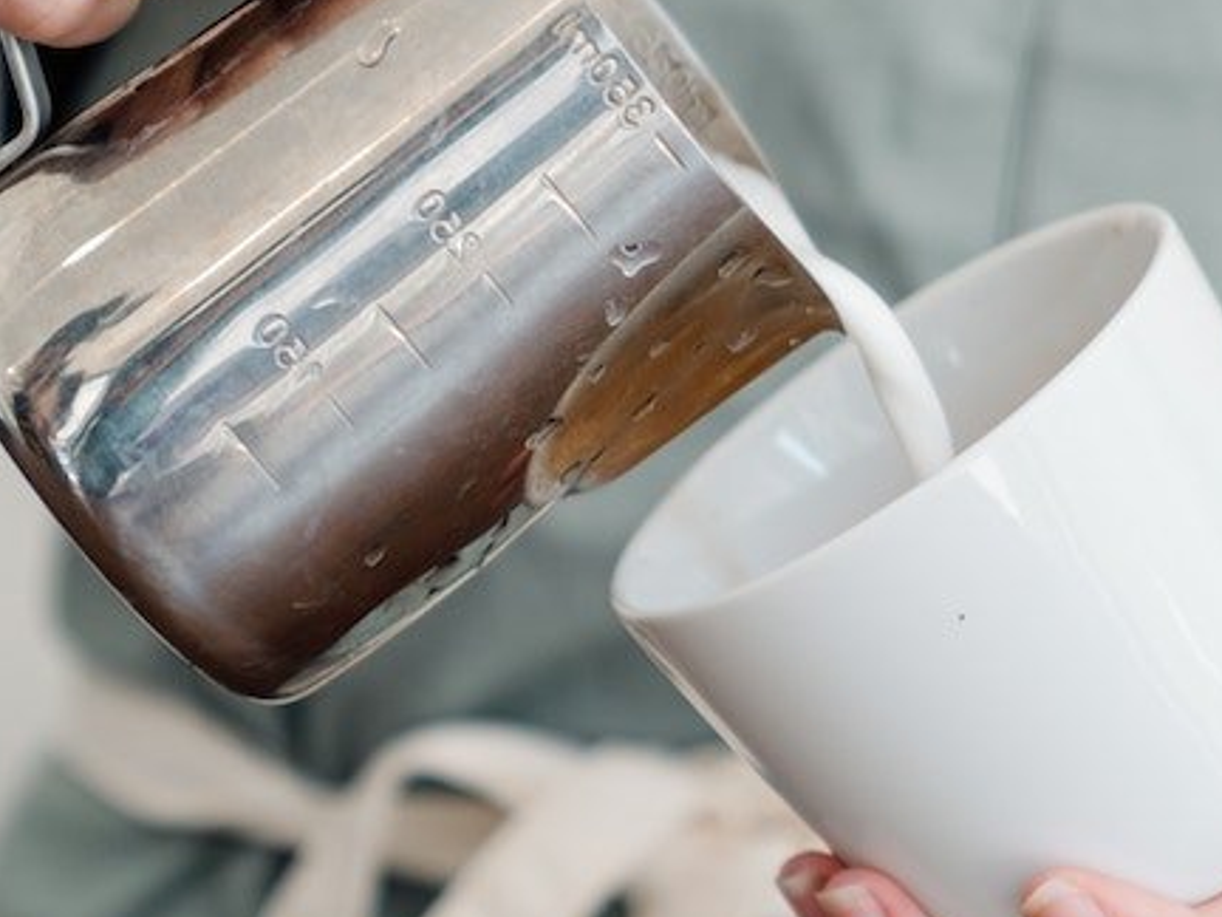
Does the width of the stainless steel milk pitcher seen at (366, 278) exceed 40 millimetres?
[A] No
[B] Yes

[B]

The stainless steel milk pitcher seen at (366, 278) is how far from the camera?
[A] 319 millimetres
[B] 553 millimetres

[B]

